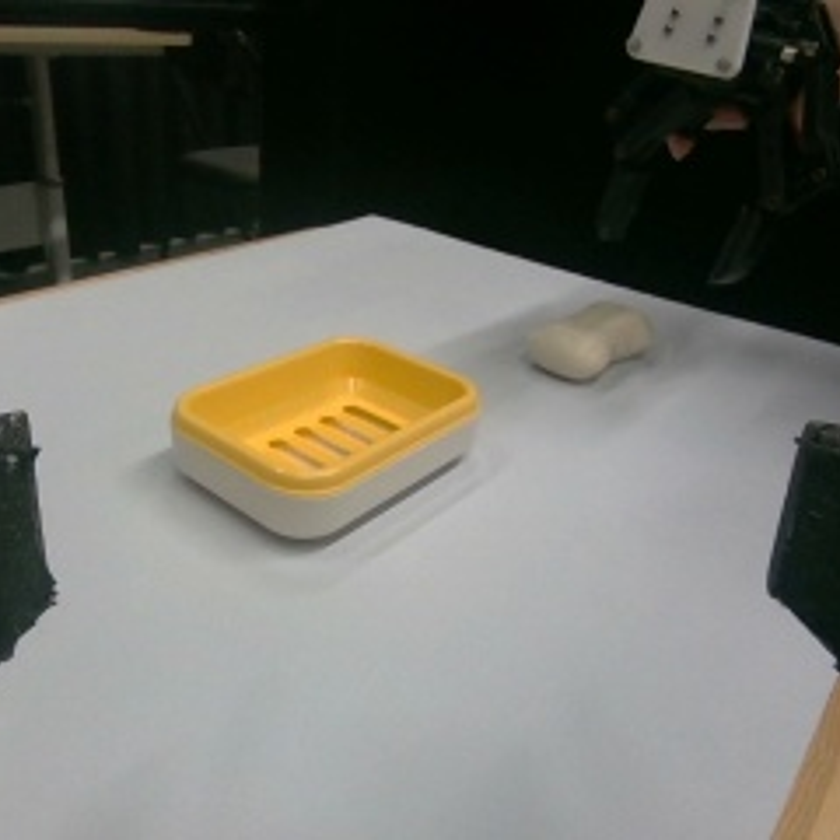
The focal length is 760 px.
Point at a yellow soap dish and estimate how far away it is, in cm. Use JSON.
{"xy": [313, 432], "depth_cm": 36.7}
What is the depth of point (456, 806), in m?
0.211
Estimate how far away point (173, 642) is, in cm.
25.8
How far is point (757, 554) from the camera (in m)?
0.324
